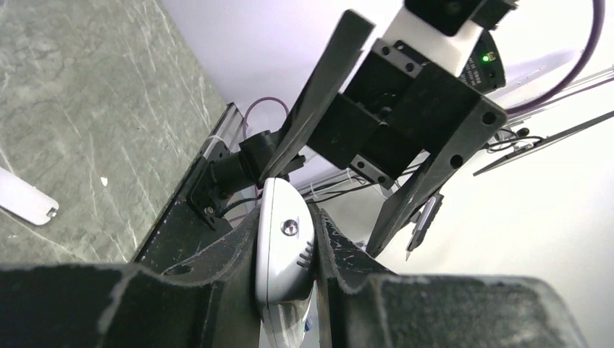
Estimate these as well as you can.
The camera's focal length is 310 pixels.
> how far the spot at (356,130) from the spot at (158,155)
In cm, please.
Straight line: 30.8 cm.
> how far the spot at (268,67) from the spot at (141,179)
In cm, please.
Straight line: 43.3 cm.
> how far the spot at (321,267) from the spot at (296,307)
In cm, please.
Straight line: 2.7 cm.
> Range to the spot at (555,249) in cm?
About 122.1 cm from the camera.
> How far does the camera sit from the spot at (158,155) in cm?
About 42.6 cm.
